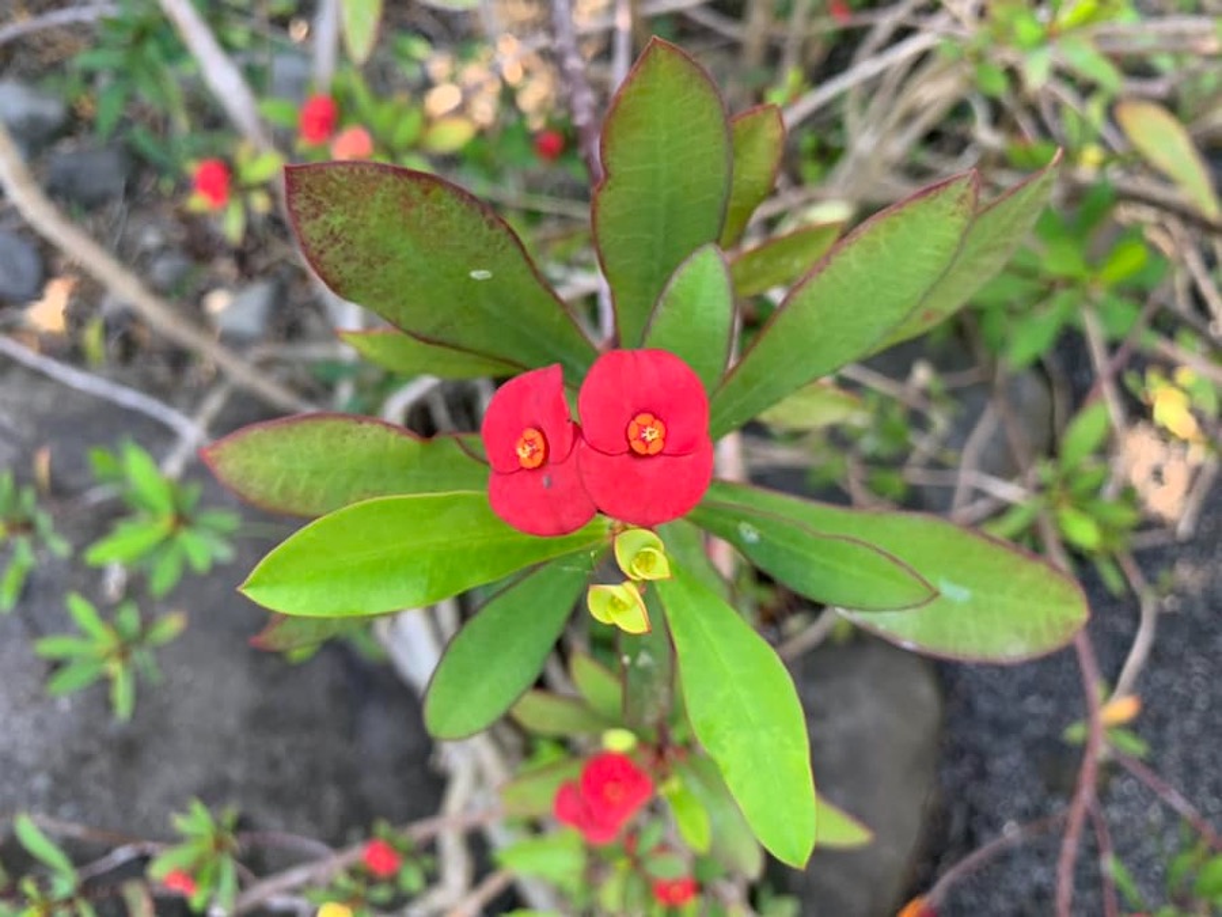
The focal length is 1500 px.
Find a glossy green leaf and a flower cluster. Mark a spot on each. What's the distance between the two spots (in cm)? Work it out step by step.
Glossy green leaf: pixel (963, 579), depth ≈ 17.2 cm
Flower cluster: pixel (604, 450), depth ≈ 13.7 cm
Offset across the image ≈ 4.3 cm
Depth offset = 17.2 - 13.7 = 3.5 cm
Total distance = √(offset across the image² + depth offset²) = √(4.3² + 3.5²) = 5.5 cm
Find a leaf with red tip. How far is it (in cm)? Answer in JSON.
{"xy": [432, 262], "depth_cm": 15.7}
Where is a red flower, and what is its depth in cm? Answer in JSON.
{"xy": [644, 436], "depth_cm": 13.8}
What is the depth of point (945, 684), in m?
0.382
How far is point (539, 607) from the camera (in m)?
0.173
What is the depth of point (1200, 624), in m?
0.383
